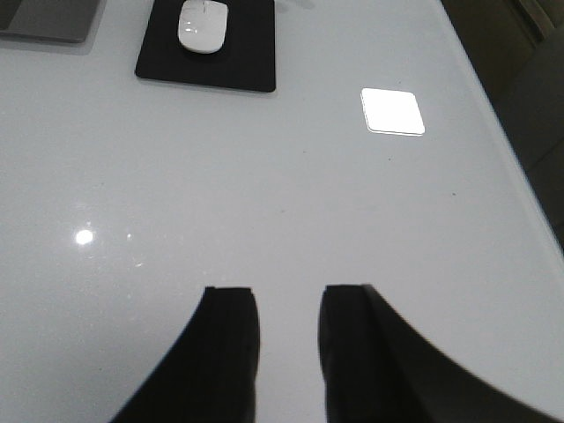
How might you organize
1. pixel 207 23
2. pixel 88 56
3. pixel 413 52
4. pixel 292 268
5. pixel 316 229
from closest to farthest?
pixel 292 268, pixel 316 229, pixel 88 56, pixel 207 23, pixel 413 52

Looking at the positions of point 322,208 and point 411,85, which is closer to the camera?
point 322,208

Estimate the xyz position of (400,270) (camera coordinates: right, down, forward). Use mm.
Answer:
(113, 64, 405)

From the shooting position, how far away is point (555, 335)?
0.391m

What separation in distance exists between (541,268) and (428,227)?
0.115 metres

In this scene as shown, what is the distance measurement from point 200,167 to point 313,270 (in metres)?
0.154

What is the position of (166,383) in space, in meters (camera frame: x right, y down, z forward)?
(-0.019, 0.031, 0.074)

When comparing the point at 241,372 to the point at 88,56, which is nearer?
the point at 241,372

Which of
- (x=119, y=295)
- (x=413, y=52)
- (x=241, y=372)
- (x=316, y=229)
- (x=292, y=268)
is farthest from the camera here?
(x=413, y=52)

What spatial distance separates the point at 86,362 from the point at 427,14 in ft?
2.171

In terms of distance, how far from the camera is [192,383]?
0.241ft

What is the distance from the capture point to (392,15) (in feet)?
2.187

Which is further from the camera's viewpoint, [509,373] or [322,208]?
[322,208]

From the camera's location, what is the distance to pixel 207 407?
0.068m

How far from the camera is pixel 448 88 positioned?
58.0 centimetres

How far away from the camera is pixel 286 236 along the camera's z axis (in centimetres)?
40.7

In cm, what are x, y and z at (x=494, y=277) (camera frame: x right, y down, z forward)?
(20.5, 7.2, 41.7)

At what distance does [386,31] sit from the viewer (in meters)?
0.637

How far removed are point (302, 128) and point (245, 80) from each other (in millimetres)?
96

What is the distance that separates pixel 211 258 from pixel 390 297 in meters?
0.162

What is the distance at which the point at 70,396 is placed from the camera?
0.304 m

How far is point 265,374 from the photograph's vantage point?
333 millimetres

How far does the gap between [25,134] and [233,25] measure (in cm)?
29.6
